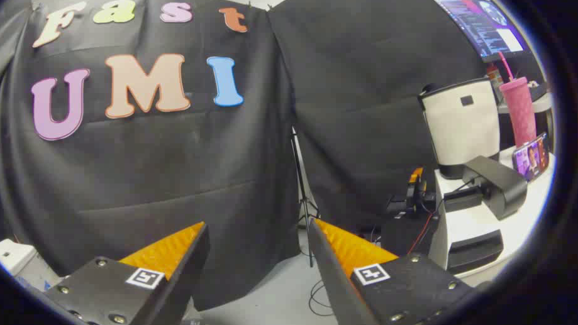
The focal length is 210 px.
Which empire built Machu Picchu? The Inca Empire
Between the point at (248, 95) and the point at (111, 63), what's the distance, in centimetres? 72 centimetres
How far off is the point at (97, 93) from the point at (155, 163), in centimetres? 44 centimetres
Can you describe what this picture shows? A wide-angle view past two gripper fingers with orange inner faces shows a black cloth backdrop with colourful letters stuck on it, and a white surface on the right holding a pink tumbler and a phone.
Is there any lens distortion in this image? Yes, fisheye-style curving with dark corners.
I'm trying to figure out if the point at (97, 93) or the point at (285, 276) is closer to the camera. Which? the point at (97, 93)
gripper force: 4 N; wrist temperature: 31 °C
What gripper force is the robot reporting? The gripper force is 4 N.
Is the point at (155, 163) nearer to the camera than the point at (248, 95), or the other way round? the point at (155, 163)
